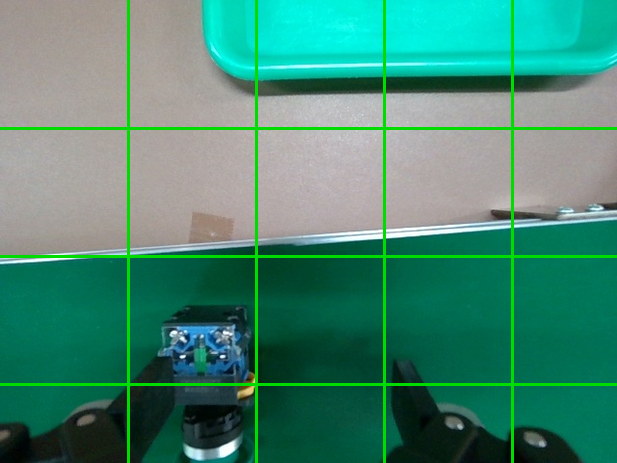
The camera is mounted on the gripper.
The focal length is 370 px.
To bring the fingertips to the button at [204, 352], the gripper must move 3.5 centimeters left, 0.9 centimeters up and 0.2 centimeters back.
